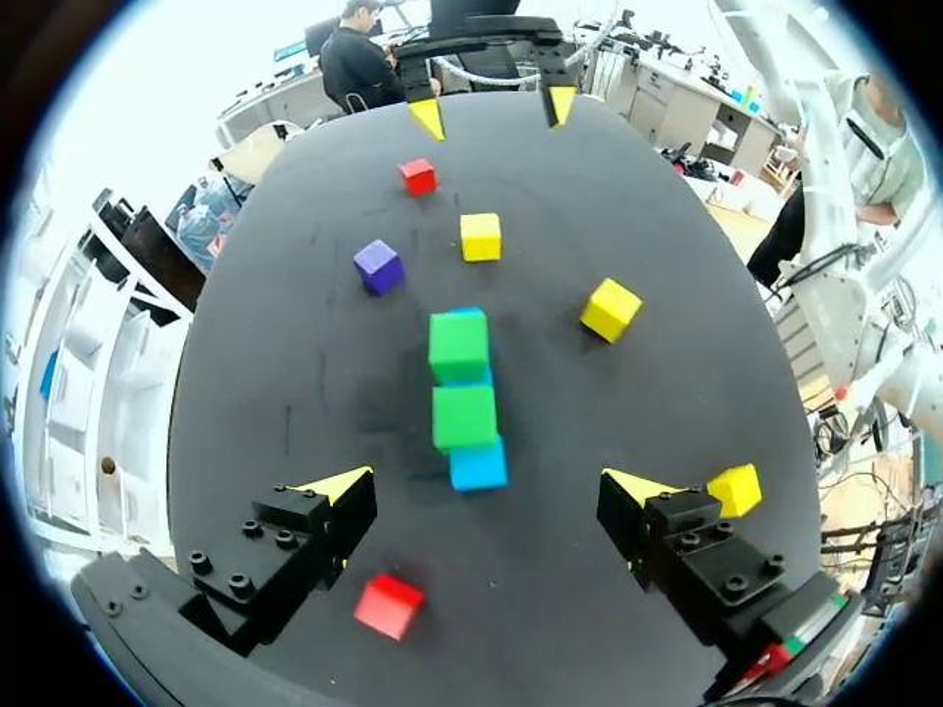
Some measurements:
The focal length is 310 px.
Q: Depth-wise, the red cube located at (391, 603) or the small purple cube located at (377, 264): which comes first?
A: red cube
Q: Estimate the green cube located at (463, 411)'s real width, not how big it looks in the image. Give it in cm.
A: 3.0
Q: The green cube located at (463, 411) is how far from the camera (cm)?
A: 15.0
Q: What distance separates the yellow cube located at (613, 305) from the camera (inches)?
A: 8.1
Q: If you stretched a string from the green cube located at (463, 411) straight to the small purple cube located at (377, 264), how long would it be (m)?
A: 0.148
